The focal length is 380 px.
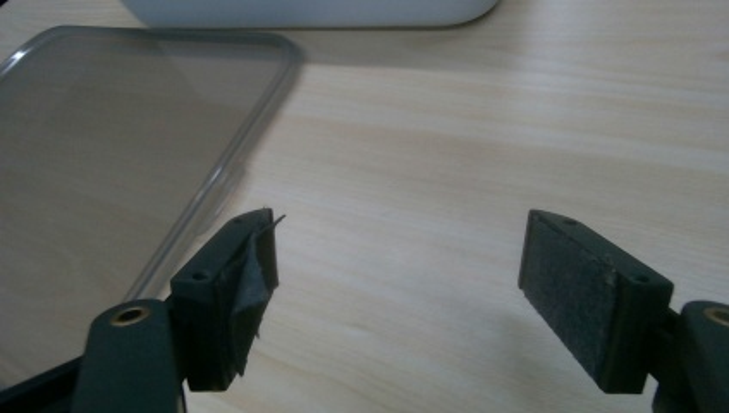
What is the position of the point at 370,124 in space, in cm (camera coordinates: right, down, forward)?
(0.4, -4.4, 20.0)

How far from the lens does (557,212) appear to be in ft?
0.493

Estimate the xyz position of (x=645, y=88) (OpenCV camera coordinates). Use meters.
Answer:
(0.128, -0.053, 0.168)

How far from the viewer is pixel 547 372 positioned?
0.406 ft

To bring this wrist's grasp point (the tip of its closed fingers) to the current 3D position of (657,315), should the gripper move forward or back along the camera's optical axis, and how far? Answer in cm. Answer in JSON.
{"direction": "back", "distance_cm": 4.8}

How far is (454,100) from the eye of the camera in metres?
0.194

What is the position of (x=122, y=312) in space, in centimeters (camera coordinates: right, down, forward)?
(-4.2, 1.8, 6.4)

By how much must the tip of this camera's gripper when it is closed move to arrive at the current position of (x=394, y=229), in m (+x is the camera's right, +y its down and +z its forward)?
(0.005, 0.004, 0.053)

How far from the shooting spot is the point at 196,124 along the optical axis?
0.239 m

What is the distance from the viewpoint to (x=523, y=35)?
0.672 feet

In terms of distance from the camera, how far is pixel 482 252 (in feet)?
0.492

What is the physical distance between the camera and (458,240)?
15.5cm

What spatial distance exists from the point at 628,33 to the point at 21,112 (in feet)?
1.424

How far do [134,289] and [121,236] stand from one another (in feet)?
0.126

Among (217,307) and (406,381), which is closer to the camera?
(217,307)

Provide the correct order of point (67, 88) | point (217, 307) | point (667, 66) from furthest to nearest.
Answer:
point (67, 88) → point (667, 66) → point (217, 307)

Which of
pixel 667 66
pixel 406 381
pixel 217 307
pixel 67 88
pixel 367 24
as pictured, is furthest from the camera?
pixel 67 88

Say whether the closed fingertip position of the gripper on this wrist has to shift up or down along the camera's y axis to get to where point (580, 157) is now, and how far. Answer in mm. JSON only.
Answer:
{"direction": "up", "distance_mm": 27}

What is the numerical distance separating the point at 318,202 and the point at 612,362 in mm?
137

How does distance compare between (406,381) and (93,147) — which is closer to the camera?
(406,381)

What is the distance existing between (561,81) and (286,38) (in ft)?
0.591

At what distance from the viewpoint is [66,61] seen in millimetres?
335

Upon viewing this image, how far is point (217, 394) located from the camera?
0.148 m

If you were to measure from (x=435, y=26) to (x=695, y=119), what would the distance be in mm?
139

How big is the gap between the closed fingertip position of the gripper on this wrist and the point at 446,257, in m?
0.049

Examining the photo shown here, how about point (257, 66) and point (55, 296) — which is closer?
point (55, 296)

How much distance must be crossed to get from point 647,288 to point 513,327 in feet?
0.250
